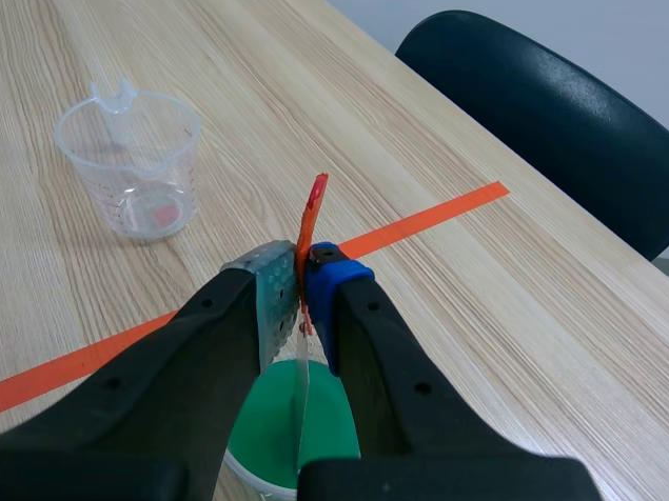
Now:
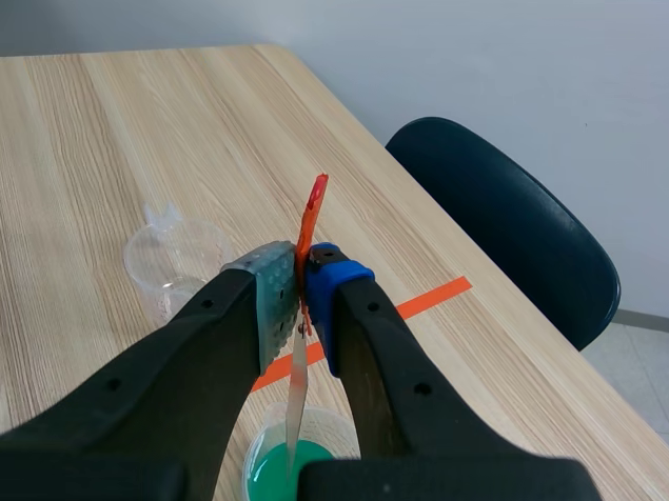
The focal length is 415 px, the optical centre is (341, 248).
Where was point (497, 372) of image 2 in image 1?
[551, 284]
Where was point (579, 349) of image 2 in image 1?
[651, 259]
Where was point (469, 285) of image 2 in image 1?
[506, 191]
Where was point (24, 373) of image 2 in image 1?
out of view
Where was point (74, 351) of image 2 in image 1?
[7, 265]
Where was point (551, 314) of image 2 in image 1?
[609, 223]
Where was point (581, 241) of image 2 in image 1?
[644, 130]
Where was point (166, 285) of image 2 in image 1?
[129, 191]
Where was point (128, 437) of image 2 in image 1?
on the gripper
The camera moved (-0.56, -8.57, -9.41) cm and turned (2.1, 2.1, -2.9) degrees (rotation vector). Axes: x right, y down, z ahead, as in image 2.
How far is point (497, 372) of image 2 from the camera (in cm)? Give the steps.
In image 1: (551, 284)
Lens distortion: small
Without the rotation = (551, 284) rotated by (-2.1, -2.1, 2.9) degrees = (531, 309)
Disparity in y = 309 - 372 = -63 px
Pixels from centre = 309 - 248 = 61 px
Depth = (focal length * move down - pixels from centre * move ahead) / disparity = (415 * (-8.57) - 61 * (-9.41)) / (-63) = (-3556.55 - (-574.01)) / (-63) = -2982.54 / (-63) = 47.3 cm
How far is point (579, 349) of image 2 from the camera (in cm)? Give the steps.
In image 1: (651, 259)
Lens distortion: small
Without the rotation = (651, 259) rotated by (-2.1, -2.1, 2.9) degrees = (627, 289)
Disparity in y = 289 - 349 = -60 px
Pixels from centre = 289 - 248 = 41 px
Depth = (focal length * move down - pixels from centre * move ahead) / disparity = (415 * (-8.57) - 41 * (-9.41)) / (-60) = (-3556.55 - (-385.81)) / (-60) = -3170.74 / (-60) = 52.8 cm
